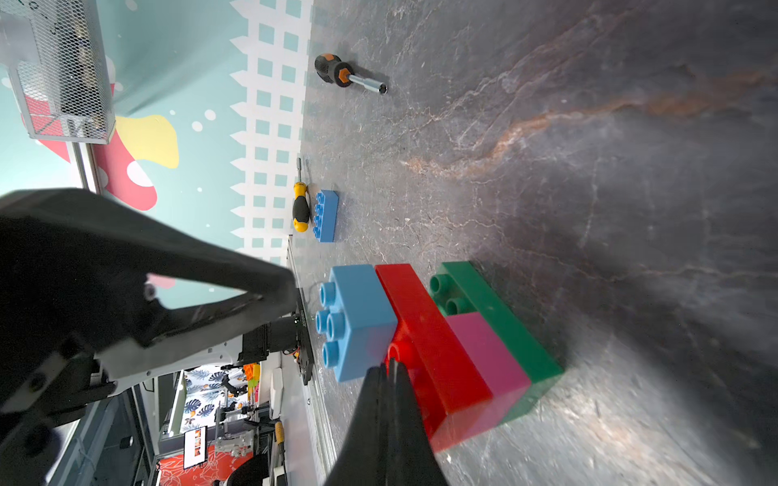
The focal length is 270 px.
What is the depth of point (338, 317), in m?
0.102
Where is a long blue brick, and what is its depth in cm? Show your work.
Location: (326, 215)
Edge pixels: (321, 242), (328, 190)
Size in pixels = √((328 − 321)² + (242 − 190)²) = 52 px
Actual size ≈ 7.0 cm
Depth = focal length × actual size / size in pixels = 270 × 7.0 / 52 = 36.3 cm
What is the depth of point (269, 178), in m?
0.725
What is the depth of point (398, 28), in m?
0.231
